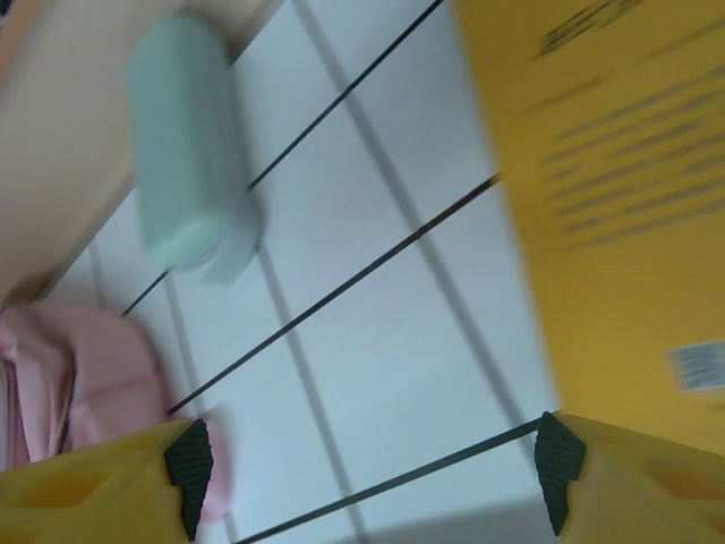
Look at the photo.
1. Is the yellow book at (612,204) nearer to the camera than point (247,520), or the other way round?
the yellow book at (612,204)
2. Hey, which is nearer the camera, point (127,423) or point (570,173)?
point (570,173)
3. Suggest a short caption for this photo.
Gripper above colorful items on white tiles
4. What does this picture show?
A blurry, tilted close-up of a white tiled surface with a yellow printed item, a rounded mint-green object and a bundle of pink material, with two yellow-and-black gripper fingers at the bottom.
5. Please tell me the depth of the mint-green case at (182,159) as seen from the camera.
10.5 inches
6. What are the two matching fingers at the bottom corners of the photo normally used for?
They are used to grasp and hold objects.
